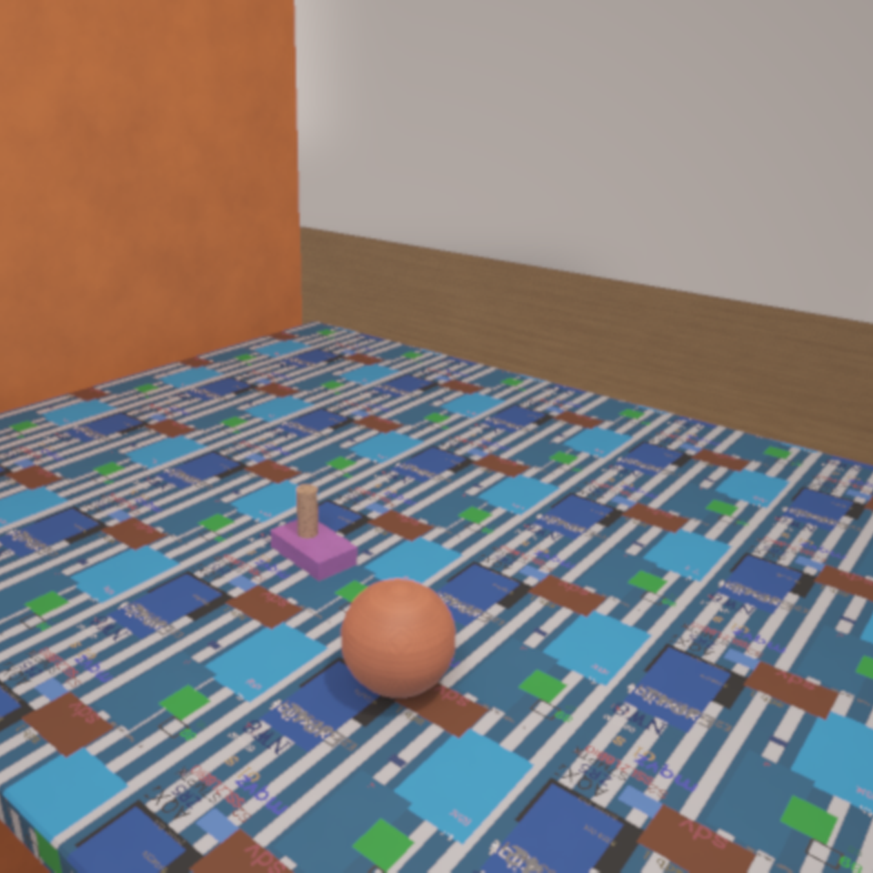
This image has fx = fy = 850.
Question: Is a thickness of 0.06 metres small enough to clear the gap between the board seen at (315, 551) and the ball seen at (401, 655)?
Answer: Yes.

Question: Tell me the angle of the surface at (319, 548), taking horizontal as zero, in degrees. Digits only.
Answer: 1

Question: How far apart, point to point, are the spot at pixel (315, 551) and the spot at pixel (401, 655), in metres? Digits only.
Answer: 0.18

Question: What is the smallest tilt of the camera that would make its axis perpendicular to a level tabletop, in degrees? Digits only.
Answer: 67

